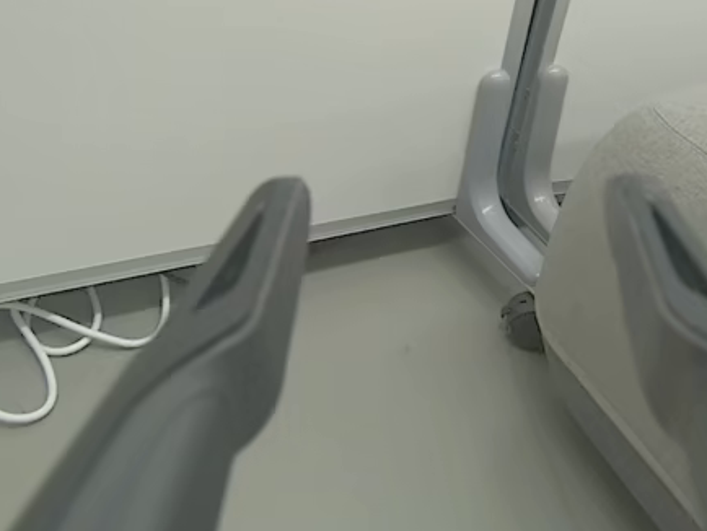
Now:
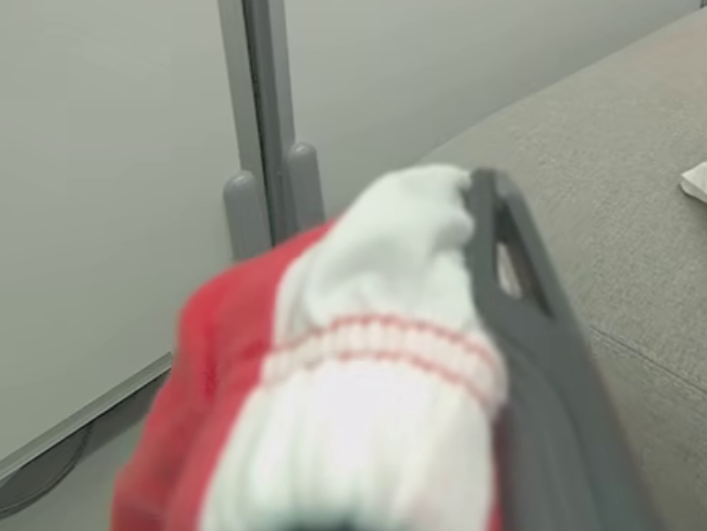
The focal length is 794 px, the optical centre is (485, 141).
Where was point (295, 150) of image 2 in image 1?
[550, 70]
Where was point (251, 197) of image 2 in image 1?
[502, 98]
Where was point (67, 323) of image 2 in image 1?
[321, 143]
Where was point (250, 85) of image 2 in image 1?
out of view
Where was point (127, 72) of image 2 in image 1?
out of view
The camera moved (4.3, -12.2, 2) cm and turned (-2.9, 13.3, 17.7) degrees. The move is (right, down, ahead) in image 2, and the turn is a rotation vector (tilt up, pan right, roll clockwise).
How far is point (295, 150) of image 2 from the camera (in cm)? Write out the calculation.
Same point in image 1: (550, 70)
Lens distortion: small
Without the rotation = (550, 70) rotated by (2.9, -13.3, -17.7) degrees = (336, 41)
Disparity in y = 41 - 150 = -109 px
Pixels from centre = 41 - 141 = -100 px
Depth = (focal length × move down - pixels from centre × move ahead) / disparity = (794 × (-12.2) - (-100) × 2) / (-109) = (-9686.8 - (-200)) / (-109) = -9486.8 / (-109) = 87.0 cm
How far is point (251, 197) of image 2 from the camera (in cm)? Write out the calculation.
Same point in image 1: (502, 98)
Lens distortion: small
Without the rotation = (502, 98) rotated by (2.9, -13.3, -17.7) degrees = (297, 82)
Disparity in y = 82 - 197 = -115 px
Pixels from centre = 82 - 141 = -59 px
Depth = (focal length × move down - pixels from centre × move ahead) / disparity = (794 × (-12.2) - (-59) × 2) / (-115) = (-9686.8 - (-118)) / (-115) = -9568.8 / (-115) = 83.2 cm
